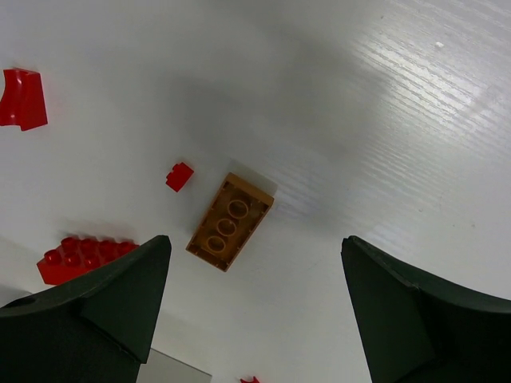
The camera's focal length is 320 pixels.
gap fingertips the red lego brick at (21, 104) = 163 millimetres.
the orange-brown hollow plastic brick at (240, 205) along-axis distance ahead of gripper = 41 millimetres.
lateral correction for the orange-brown hollow plastic brick at (240, 205) = 9 millimetres to the left.
